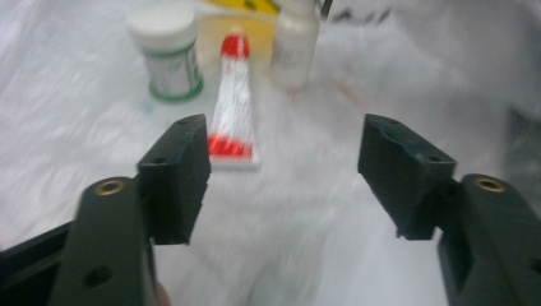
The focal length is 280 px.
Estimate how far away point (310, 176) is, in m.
0.170
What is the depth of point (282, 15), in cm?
18.1
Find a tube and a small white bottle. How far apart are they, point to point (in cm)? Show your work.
Tube: at (232, 101), depth ≈ 18.9 cm
Small white bottle: at (294, 41), depth ≈ 18.5 cm
Offset in the image plane ≈ 5.7 cm
Depth offset = 18.9 − 18.5 = 0.4 cm
Total distance = √(offset in the image plane² + depth offset²) = √(5.7² + 0.4²) = 5.7 cm
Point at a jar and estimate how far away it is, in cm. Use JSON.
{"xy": [167, 54], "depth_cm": 16.8}
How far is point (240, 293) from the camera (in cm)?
12.9
